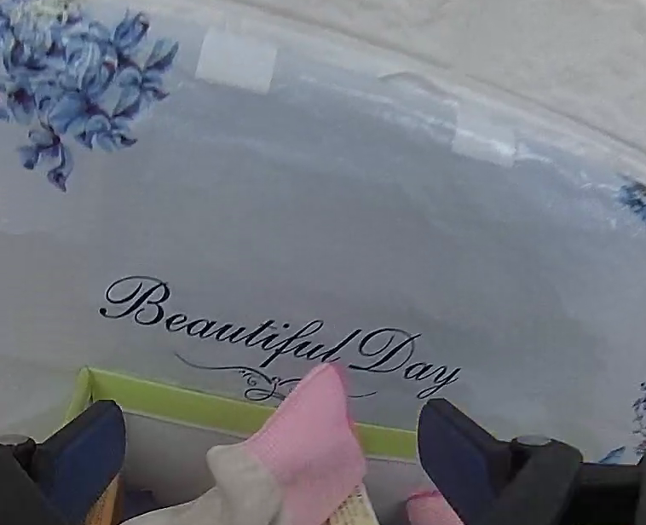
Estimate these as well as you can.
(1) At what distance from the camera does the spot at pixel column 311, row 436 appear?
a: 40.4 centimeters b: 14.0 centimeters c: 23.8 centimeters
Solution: c
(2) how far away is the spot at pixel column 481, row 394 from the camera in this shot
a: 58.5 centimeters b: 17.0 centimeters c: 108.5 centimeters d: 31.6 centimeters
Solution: d
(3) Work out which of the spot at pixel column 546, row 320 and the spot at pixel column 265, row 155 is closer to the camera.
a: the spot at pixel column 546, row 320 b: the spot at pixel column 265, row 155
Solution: b
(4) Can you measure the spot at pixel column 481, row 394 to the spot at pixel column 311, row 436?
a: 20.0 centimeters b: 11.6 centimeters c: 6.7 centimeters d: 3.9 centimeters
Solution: b
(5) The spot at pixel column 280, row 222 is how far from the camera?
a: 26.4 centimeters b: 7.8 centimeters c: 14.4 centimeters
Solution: a
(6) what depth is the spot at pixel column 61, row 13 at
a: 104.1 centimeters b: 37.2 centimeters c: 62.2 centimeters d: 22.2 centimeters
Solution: d
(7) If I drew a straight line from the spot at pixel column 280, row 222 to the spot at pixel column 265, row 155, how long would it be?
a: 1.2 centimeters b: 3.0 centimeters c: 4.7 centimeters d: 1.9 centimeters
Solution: b
